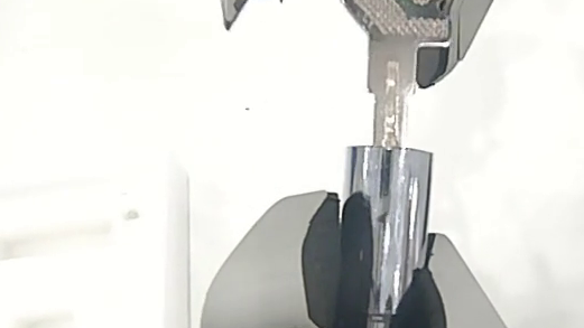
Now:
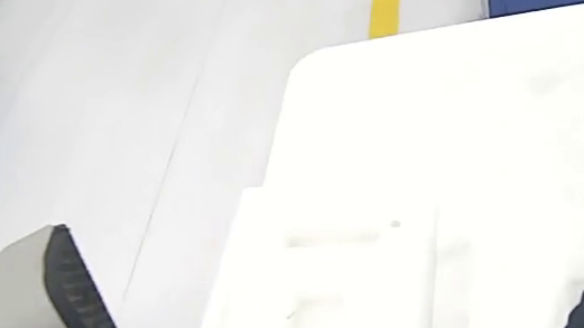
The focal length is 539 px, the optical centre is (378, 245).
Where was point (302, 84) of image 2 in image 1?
[6, 10]
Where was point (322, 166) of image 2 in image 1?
[42, 129]
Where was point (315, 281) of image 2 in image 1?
[39, 297]
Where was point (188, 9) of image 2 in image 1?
out of view
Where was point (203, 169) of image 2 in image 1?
out of view
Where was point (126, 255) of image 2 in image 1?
out of view
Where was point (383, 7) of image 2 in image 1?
out of view
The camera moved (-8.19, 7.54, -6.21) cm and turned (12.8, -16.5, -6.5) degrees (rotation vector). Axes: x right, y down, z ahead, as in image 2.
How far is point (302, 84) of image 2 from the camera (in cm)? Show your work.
Match in image 1: (6, 10)
Lens distortion: too large to triangulate
Depth by eye ≈ 70.6 cm
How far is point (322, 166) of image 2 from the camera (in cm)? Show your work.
Match in image 1: (42, 129)
Lens distortion: too large to triangulate
Depth by eye ≈ 61.3 cm
